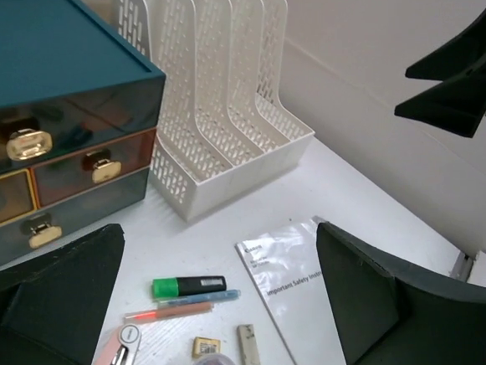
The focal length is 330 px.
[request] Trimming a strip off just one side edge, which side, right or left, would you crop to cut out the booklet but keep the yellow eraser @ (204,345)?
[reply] right
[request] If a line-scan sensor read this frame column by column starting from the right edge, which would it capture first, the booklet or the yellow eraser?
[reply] the booklet
